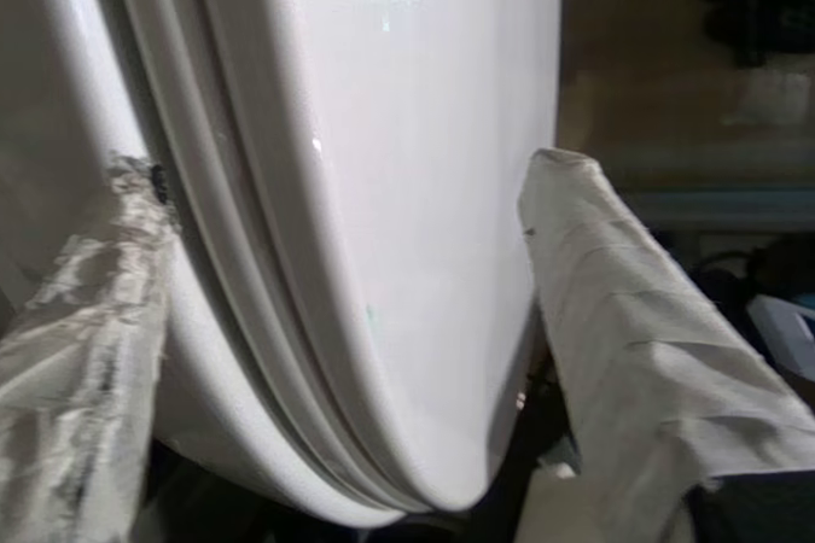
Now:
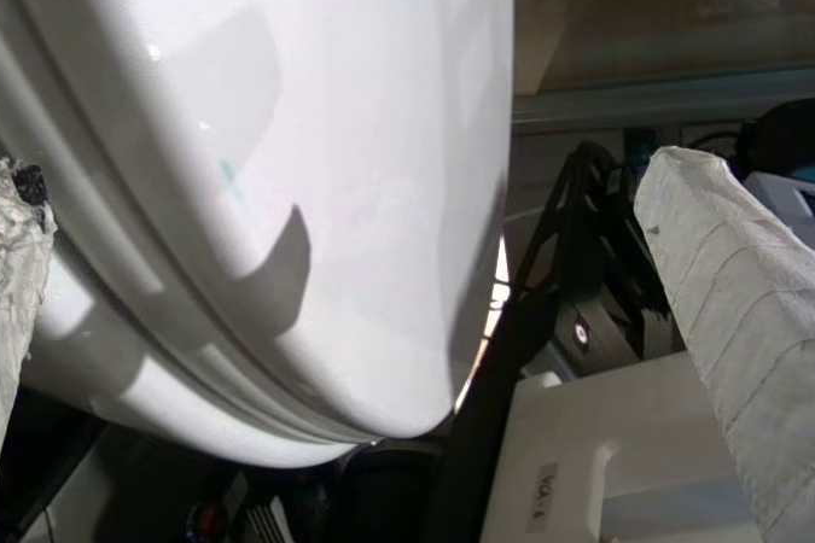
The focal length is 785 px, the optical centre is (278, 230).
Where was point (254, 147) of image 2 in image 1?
[377, 290]
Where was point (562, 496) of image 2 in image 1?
out of view
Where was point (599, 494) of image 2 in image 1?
out of view
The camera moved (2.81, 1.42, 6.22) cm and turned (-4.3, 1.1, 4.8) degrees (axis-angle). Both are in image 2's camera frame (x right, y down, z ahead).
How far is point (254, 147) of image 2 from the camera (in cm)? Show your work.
In image 1: (377, 290)
Lens distortion: small
Without the rotation = (377, 290) rotated by (4.3, -1.1, -4.8) degrees = (364, 223)
Parallax in x = 364 - 254 = 110 px
Pixels from centre = 364 - 278 = 86 px
Depth = (focal length * move right - pixels from centre * move ahead) / parallax = (785 * 2.81 - 86 * 6.22) / 110 = (2205.85 - 534.92) / 110 = 1670.93 / 110 = 15.2 cm
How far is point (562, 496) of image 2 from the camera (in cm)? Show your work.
In image 1: out of view, so can't triangulate
Depth ≈ 37.0 cm
